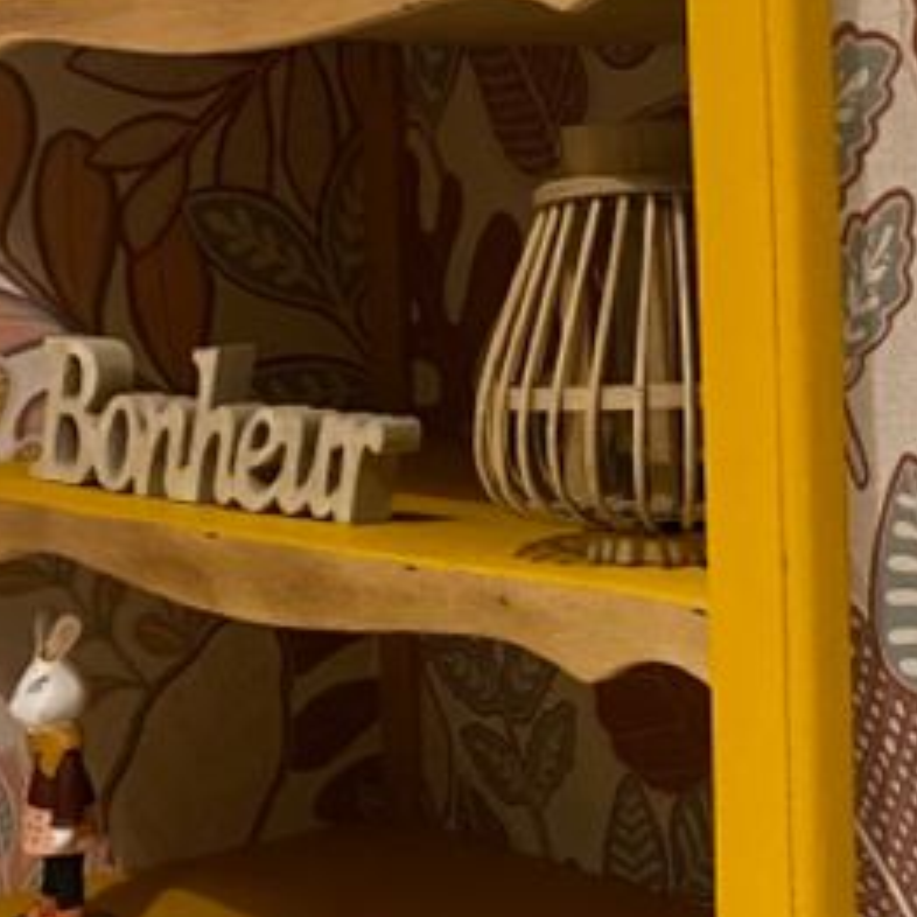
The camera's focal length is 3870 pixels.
the spot at (575, 754) range from camera: 2.04 m
the yellow bookshelf at (908, 253) range from camera: 1.38 m
the decorative basket at (603, 351) range from camera: 1.58 m
the spot at (92, 204) range from camera: 1.99 m
the painted figurine at (57, 803) range from camera: 1.87 m
the spot at (621, 71) range from camera: 1.96 m
the yellow bookshelf at (908, 253) → the decorative basket at (603, 351) length: 0.24 m
camera range to the spot at (274, 768): 2.11 m
